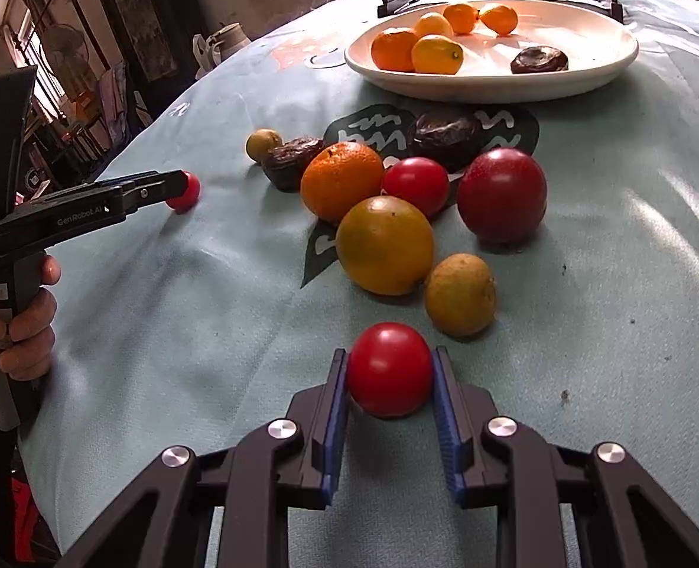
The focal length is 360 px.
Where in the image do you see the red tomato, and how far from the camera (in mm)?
(389,369), 107 mm

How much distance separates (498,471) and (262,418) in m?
0.099

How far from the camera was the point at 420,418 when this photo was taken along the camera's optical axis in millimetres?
117

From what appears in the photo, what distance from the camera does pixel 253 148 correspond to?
0.249 m

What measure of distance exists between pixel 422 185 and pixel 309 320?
0.257 feet

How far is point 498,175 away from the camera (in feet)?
0.423

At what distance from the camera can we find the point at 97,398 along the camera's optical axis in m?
0.173

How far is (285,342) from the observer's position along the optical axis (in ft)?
0.513

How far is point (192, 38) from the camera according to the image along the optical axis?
1243 mm

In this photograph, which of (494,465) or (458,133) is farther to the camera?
(458,133)

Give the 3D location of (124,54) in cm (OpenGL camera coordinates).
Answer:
(-125.9, 118.5, -137.7)

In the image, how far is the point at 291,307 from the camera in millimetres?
167

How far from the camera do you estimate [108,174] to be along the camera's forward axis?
0.386 m

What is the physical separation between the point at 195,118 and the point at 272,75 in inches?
4.13

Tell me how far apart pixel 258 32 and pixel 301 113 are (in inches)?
55.20

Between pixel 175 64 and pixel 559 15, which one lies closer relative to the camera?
pixel 559 15

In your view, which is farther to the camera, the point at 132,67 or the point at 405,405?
the point at 132,67

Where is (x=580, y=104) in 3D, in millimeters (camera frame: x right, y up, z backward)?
(151, 119, -184)
